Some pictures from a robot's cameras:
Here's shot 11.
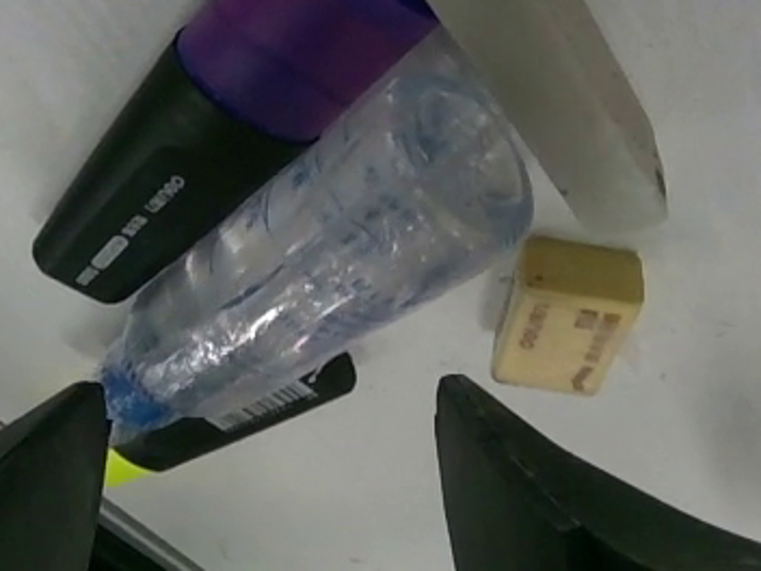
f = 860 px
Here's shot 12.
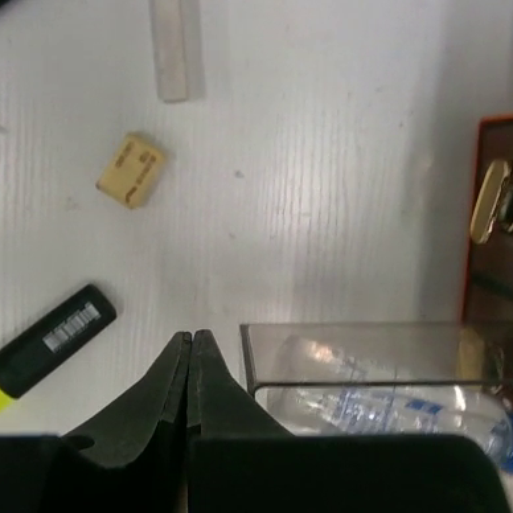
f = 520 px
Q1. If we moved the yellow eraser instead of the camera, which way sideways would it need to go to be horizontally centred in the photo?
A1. right

